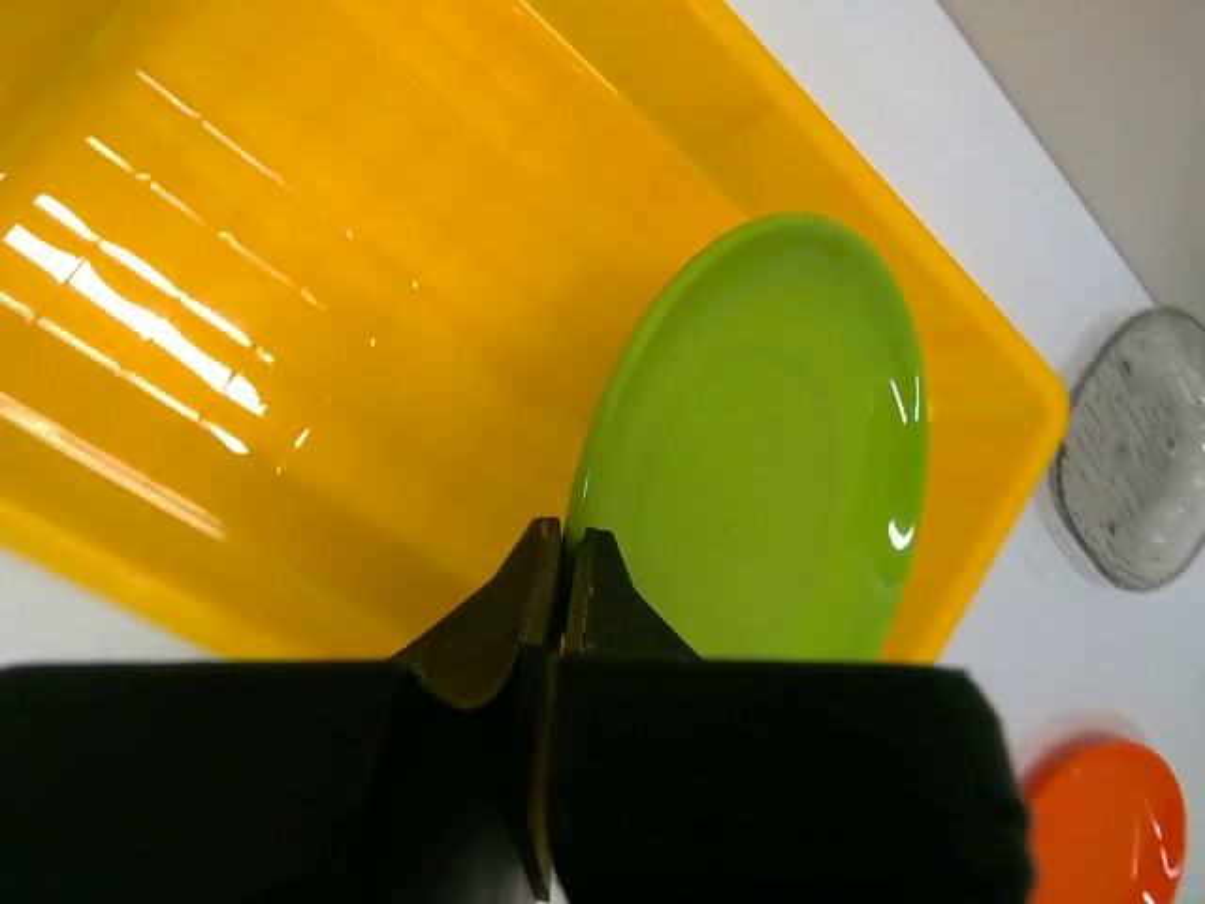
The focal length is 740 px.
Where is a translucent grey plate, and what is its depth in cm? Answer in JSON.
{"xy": [1126, 481], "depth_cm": 41.1}
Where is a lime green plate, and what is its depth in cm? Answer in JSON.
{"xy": [750, 469], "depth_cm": 17.8}
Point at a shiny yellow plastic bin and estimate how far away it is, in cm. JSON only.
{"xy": [336, 253], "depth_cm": 25.0}
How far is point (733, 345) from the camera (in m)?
0.166
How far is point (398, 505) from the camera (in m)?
0.265
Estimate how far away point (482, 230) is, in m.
0.268
